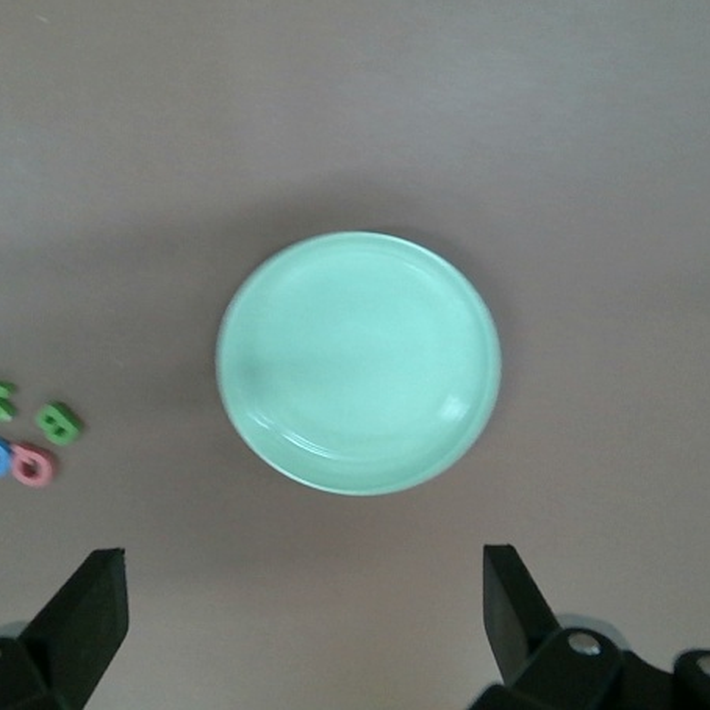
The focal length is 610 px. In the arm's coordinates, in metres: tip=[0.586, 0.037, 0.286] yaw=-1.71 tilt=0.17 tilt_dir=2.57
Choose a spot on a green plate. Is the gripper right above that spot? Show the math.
Green plate: at (358, 363)
Spot straight below the gripper: (353, 311)
Gap right in the picture ≈ 0.004 m
Gap up in the picture ≈ -0.040 m
Picture right, in the arm's axes = (cos(yaw), sin(yaw)) = (cos(-1.71), sin(-1.71)) = (-0.139, -0.990)
Picture up, in the arm's axes = (-sin(yaw), cos(yaw)) = (0.990, -0.139)
Move = gap right × picture right + gap up × picture up = 0.004 × (-0.139, -0.990) + (-0.040) × (0.990, -0.139) = (-0.040, 0.002) m
New position = tip + move = (0.586, 0.037) + (-0.040, 0.002) = (0.546, 0.039) m
Length of the move = √((-0.040)² + 0.002²) = 0.040 m
Lined up (within 0.02 m)? 0.040 ≥ 0.02, so no
